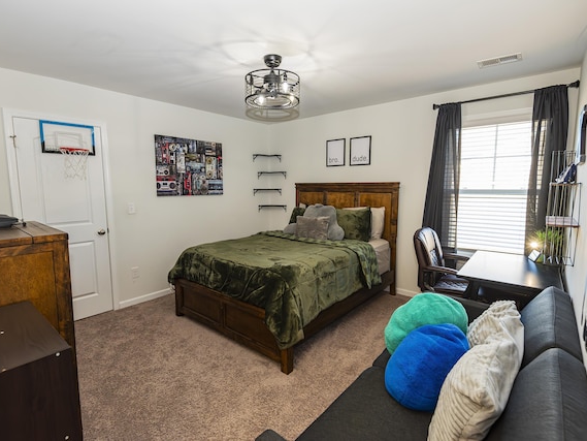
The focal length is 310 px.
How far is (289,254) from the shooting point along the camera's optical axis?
119 inches

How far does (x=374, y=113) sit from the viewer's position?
4062 millimetres

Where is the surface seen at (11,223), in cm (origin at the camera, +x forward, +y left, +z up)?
(160, 152, -2)

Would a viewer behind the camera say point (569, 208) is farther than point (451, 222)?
No

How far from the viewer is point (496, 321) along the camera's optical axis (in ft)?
4.62

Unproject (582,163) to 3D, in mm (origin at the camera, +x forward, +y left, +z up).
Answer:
(1936, -1747, 344)

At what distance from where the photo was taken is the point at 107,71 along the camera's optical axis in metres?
2.77

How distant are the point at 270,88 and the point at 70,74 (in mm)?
1982

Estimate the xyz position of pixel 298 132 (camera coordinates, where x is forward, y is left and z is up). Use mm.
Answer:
(4831, -71, 1378)

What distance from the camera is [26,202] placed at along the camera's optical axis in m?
2.83

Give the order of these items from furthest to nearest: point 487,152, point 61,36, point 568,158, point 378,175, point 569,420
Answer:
point 378,175 > point 487,152 > point 568,158 > point 61,36 > point 569,420

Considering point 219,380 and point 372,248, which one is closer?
point 219,380

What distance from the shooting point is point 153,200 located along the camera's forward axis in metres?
3.77

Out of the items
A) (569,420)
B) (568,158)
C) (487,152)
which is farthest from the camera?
(487,152)

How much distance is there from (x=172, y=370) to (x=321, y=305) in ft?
4.28

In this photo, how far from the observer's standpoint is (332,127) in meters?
4.45

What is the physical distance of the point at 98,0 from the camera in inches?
68.0

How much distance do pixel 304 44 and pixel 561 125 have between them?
2.42 metres

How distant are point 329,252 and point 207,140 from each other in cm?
244

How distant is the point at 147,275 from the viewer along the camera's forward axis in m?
3.80

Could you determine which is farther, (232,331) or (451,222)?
(451,222)

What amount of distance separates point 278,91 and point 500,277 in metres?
2.17

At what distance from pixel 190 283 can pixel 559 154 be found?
3.66 m
